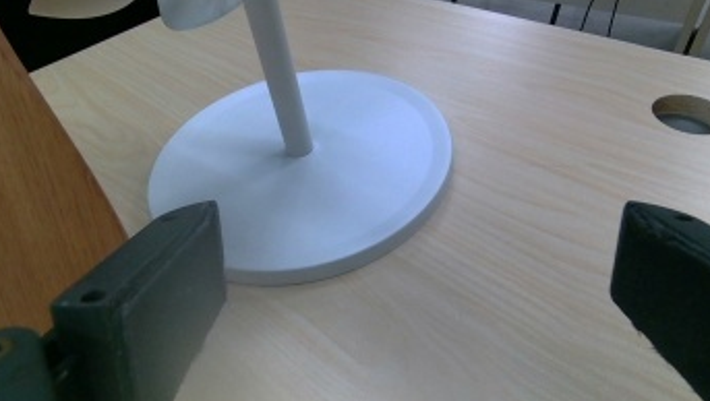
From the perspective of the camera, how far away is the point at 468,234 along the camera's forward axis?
25.7 centimetres

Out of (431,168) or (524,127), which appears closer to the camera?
(431,168)

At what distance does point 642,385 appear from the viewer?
7.38 inches

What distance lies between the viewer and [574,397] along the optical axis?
18.8 cm

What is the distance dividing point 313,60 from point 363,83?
86 millimetres

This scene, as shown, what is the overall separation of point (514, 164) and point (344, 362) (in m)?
0.17

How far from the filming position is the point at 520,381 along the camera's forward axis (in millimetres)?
196

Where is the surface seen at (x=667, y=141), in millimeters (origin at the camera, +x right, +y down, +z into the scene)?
(211, -40, 290)

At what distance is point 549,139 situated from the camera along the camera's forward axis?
307 millimetres

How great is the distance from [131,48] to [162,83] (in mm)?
106

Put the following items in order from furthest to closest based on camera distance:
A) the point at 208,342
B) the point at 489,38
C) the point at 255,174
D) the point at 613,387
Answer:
1. the point at 489,38
2. the point at 255,174
3. the point at 208,342
4. the point at 613,387

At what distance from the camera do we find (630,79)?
34.5 centimetres

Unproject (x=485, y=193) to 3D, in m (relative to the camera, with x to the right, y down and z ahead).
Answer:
(0.082, -0.005, 0.278)

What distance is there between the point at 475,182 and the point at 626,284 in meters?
0.20

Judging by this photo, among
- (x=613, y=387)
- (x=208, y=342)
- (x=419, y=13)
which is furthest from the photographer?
(x=419, y=13)

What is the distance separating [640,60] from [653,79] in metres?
0.03

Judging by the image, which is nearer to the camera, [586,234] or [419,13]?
[586,234]

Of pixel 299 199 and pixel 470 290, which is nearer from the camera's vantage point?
pixel 470 290

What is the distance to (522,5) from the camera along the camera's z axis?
175.4 cm

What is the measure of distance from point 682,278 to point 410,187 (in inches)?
8.02

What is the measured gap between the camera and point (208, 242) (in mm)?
85

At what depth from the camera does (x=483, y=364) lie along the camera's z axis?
0.20 metres

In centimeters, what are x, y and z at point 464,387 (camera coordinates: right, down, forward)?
(4.9, 8.3, 19.8)
